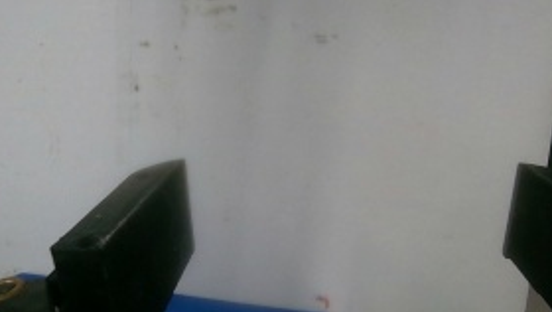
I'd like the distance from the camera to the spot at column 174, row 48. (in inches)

12.3 in

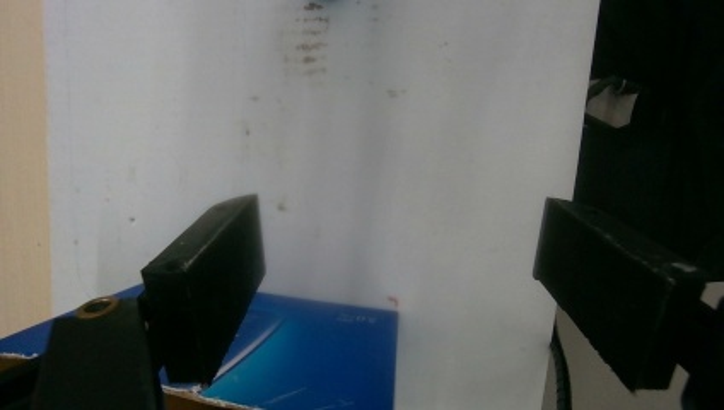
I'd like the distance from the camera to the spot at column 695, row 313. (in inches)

2.5 in

